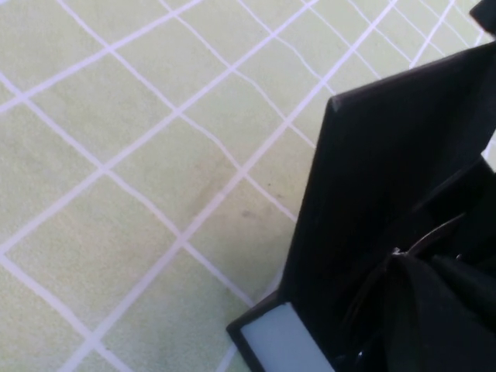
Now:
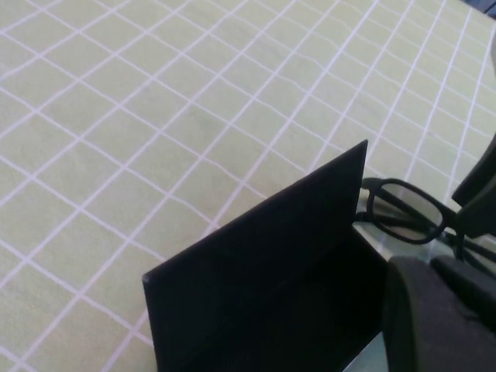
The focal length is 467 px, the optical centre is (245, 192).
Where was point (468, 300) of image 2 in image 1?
on the gripper
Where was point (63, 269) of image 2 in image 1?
[79, 127]
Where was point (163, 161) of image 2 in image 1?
[224, 24]
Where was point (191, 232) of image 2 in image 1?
[259, 125]
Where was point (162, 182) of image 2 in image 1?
[222, 49]
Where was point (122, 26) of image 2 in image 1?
out of view
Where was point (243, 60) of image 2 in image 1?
out of view
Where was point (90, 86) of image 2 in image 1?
out of view
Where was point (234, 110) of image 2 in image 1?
out of view
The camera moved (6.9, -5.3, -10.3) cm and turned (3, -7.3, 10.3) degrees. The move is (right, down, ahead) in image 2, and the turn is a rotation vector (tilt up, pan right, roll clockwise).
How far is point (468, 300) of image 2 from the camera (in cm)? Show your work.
Same point in image 1: it moves with the camera, so can't triangulate
Estimated depth ≈ 8.7 cm
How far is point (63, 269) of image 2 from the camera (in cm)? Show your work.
Same point in image 1: (79, 127)
Lens distortion: small
With the camera's turn undone = (79, 127) rotated by (-3, 7.3, -10.3) degrees = (137, 178)
Disparity in y = 178 − 269 = -91 px
Pixels from centre = 178 − 192 = -14 px
Depth = (focal length × move down − pixels from centre × move ahead) / disparity = (467 × (-5.3) − (-14) × (-10.3)) / (-91) = (-2475.1 − 144.2) / (-91) = -2619.3 / (-91) = 28.8 cm
